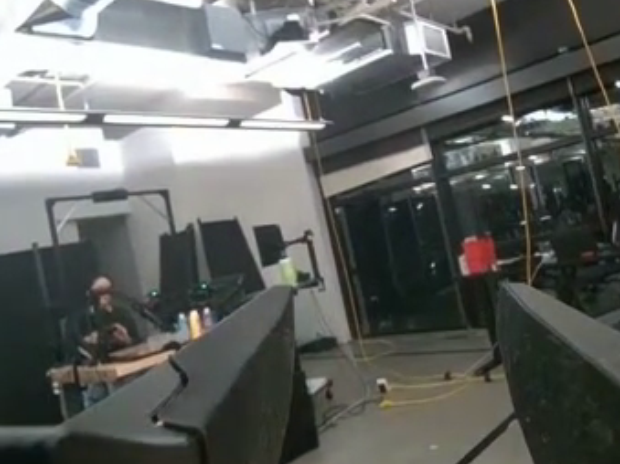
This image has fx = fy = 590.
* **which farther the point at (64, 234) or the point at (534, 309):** point at (64, 234)
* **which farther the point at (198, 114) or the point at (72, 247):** point at (198, 114)
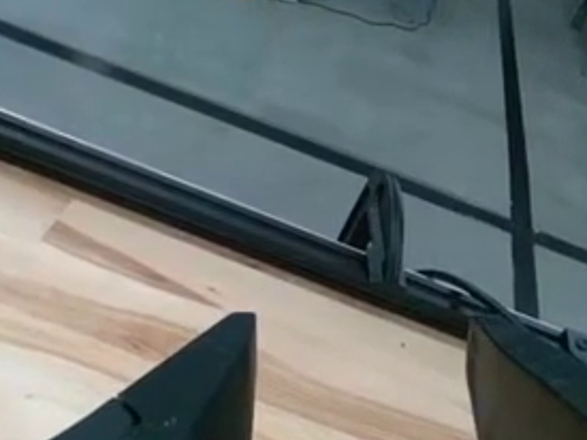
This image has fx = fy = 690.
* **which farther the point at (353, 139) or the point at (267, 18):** point at (267, 18)
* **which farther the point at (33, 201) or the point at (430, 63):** point at (430, 63)
